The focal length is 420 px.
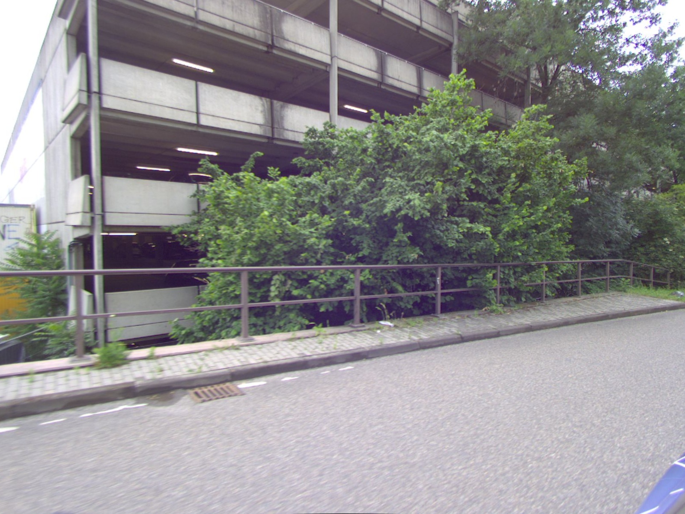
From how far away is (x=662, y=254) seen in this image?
17.6 m

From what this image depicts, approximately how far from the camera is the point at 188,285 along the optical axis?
12.4 m

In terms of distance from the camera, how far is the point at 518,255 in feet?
35.1

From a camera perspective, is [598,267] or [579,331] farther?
[598,267]

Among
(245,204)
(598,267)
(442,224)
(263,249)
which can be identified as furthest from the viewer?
(598,267)

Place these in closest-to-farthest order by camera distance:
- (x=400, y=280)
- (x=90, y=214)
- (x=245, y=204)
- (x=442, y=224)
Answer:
1. (x=245, y=204)
2. (x=400, y=280)
3. (x=442, y=224)
4. (x=90, y=214)

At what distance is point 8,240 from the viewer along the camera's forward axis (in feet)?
59.6

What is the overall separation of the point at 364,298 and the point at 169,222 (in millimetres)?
6585

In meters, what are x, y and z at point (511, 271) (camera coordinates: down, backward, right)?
(0.32, -9.77, 3.91)

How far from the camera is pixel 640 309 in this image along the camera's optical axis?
10.6 metres

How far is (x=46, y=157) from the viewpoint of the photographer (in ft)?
54.4

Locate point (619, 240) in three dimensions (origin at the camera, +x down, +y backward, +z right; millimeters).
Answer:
(-617, -16841, 11076)

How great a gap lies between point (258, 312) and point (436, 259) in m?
3.98

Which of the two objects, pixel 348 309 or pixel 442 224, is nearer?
pixel 348 309

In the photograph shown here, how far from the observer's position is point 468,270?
31.6ft

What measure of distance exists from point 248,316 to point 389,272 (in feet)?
8.82

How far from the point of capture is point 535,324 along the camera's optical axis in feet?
27.2

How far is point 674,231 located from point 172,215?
1977 cm

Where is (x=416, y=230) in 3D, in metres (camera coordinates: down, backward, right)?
(-0.55, -8.97, 1.57)

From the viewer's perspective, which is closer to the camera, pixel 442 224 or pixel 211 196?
pixel 211 196

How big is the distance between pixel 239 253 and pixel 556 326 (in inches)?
253

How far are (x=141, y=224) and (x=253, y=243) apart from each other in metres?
5.76

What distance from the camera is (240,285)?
7.22 metres
